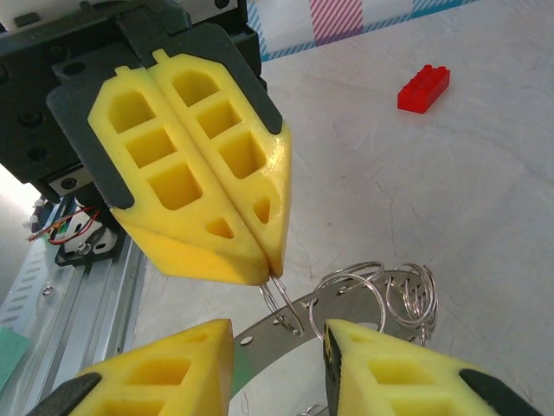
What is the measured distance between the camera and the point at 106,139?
84 mm

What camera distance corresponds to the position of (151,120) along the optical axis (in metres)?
0.09

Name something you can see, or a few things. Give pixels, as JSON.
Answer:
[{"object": "keys", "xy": [415, 299]}]

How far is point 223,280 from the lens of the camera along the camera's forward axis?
0.09 m

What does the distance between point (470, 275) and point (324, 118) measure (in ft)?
0.81

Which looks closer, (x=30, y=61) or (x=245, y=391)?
(x=30, y=61)

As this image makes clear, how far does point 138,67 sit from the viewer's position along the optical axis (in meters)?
0.10

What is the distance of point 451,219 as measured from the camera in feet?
0.90

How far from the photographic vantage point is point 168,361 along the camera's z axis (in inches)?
2.79

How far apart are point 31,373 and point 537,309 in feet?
1.22

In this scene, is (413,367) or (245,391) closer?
(413,367)

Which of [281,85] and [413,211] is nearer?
[413,211]

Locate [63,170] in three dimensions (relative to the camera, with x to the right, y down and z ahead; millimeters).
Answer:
(-76, -14, 123)

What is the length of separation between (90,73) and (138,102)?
18 mm

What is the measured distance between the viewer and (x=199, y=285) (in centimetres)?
29.0

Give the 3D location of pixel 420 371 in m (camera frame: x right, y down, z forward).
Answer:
(0.029, 0.032, 0.066)

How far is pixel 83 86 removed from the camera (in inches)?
3.56

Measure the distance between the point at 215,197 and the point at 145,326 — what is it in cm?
23.3
